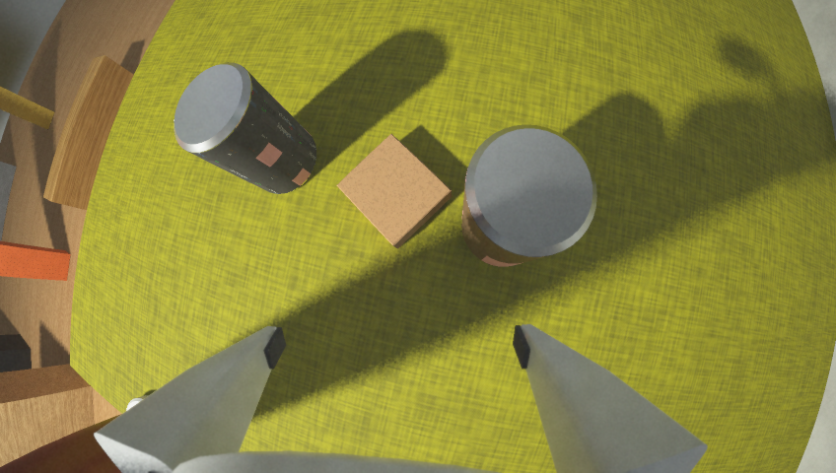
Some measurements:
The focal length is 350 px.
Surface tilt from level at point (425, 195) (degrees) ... 0
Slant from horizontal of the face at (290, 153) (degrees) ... 90
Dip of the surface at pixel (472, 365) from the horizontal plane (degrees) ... 0
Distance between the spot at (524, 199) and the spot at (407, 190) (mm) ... 125
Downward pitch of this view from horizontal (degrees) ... 81
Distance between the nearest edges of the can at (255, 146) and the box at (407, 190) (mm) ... 35
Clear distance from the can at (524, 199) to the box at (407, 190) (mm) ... 14
